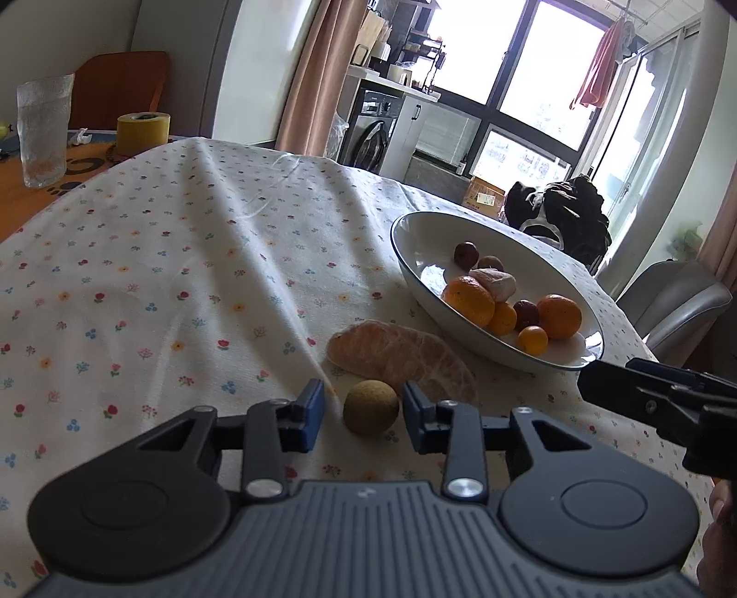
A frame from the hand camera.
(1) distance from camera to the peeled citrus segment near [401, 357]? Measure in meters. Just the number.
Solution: 0.190
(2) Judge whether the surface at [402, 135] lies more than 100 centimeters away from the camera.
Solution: Yes
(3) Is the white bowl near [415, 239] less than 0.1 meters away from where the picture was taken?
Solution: No
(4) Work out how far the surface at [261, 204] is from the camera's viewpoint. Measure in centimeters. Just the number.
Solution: 31.8
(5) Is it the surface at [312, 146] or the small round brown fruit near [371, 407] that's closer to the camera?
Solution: small round brown fruit near [371, 407]
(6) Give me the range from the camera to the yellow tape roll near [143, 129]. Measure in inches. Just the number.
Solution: 13.2
